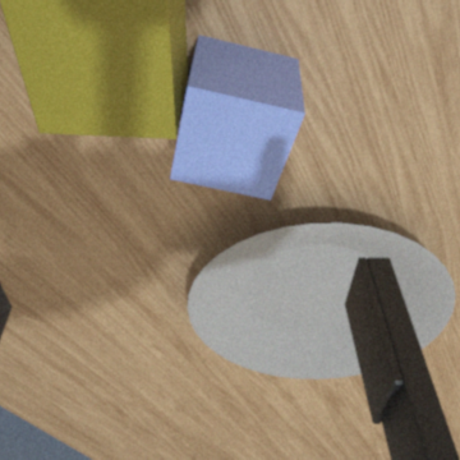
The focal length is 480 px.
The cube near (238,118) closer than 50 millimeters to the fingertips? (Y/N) N.
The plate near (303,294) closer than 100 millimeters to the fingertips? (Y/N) N.
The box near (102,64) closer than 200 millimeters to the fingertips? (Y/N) Y.
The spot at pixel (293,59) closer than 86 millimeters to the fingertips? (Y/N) N.
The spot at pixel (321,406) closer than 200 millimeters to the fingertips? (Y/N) N.
